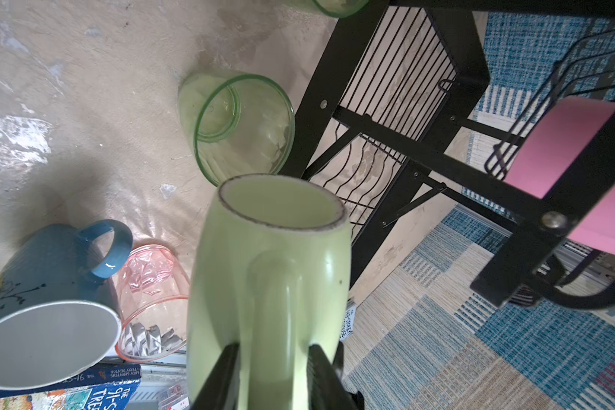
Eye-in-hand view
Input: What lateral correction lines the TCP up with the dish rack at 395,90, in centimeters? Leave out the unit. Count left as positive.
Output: -17
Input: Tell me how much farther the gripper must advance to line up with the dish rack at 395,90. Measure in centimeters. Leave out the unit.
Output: 33
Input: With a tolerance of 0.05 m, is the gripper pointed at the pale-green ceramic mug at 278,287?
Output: yep
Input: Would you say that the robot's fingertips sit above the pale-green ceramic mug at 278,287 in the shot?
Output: nope
